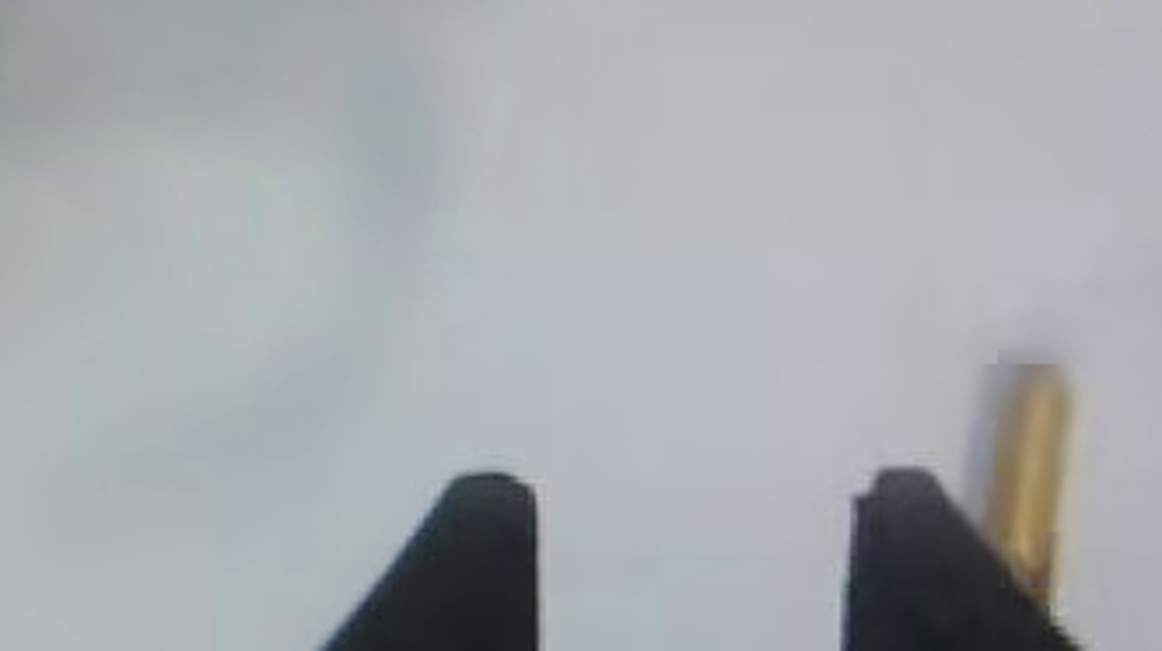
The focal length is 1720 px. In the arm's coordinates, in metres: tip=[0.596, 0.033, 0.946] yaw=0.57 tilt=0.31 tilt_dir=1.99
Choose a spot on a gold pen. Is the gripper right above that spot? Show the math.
Gold pen: pixel (1037, 414)
Where the gripper would land: (632, 256)
Gap right in the picture ≈ 0.070 m
Gap up in the picture ≈ -0.027 m
Picture right, in the arm's axes = (cos(yaw), sin(yaw)) = (cos(0.57), sin(0.57)) = (0.842, 0.540)
Picture up, in the arm's axes = (-sin(yaw), cos(yaw)) = (-0.540, 0.842)
Move = gap right × picture right + gap up × picture up = 0.070 × (0.842, 0.540) + (-0.027) × (-0.540, 0.842) = (0.074, 0.015) m
Target = tip + move = (0.596, 0.033) + (0.074, 0.015) = (0.670, 0.048) m
Distance to move = √(0.074² + 0.015²) = 0.076 m
Lined up (within 0.02 m)? 0.076 ≥ 0.02, so no
